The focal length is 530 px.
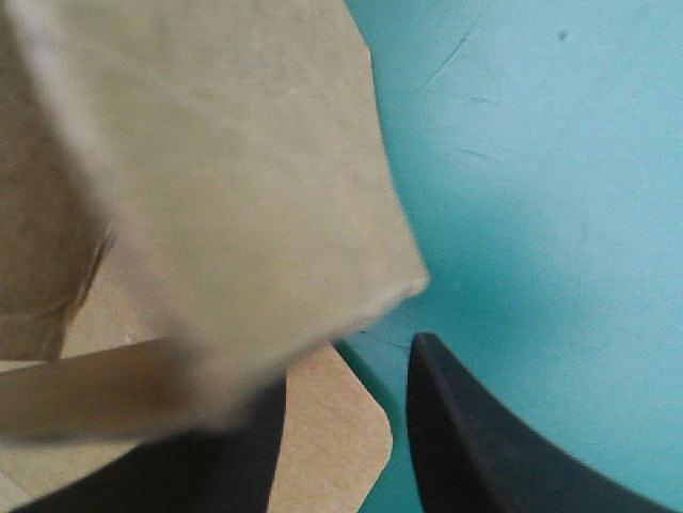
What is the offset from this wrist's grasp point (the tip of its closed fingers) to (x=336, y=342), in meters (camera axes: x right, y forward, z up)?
(-0.003, 0.113, -0.017)

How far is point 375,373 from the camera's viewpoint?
9.13 inches

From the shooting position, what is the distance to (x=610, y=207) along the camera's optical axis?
0.21 meters

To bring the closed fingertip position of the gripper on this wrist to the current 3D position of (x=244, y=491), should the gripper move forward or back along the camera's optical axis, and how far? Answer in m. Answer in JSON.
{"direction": "back", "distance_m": 0.042}

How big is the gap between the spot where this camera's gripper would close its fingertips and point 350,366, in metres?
0.12

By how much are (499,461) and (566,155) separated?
0.542 ft

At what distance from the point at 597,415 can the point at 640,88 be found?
0.13m

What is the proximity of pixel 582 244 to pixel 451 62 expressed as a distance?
90 mm

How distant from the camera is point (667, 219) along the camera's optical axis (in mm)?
201

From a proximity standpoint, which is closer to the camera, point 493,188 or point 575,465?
point 575,465

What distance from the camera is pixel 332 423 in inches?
9.24

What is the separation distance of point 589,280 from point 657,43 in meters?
0.09

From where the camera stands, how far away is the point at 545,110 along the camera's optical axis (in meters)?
0.21

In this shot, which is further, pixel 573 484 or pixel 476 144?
pixel 476 144

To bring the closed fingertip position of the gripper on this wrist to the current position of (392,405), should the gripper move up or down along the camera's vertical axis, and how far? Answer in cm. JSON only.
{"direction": "down", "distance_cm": 4.4}

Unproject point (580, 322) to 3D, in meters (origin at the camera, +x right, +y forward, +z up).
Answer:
(0.095, 0.210, -0.036)

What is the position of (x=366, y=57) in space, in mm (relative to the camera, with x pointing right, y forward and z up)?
(11, 230, 76)

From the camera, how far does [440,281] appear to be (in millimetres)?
224

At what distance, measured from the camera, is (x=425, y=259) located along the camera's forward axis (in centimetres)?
22.5

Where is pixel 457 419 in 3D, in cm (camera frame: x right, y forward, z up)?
(1.8, 8.3, -2.9)

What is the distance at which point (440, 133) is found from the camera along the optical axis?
22.2cm

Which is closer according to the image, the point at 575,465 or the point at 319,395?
the point at 575,465

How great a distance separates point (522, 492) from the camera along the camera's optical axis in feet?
0.21

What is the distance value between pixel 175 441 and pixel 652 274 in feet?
0.63

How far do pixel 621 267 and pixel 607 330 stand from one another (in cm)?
2.5
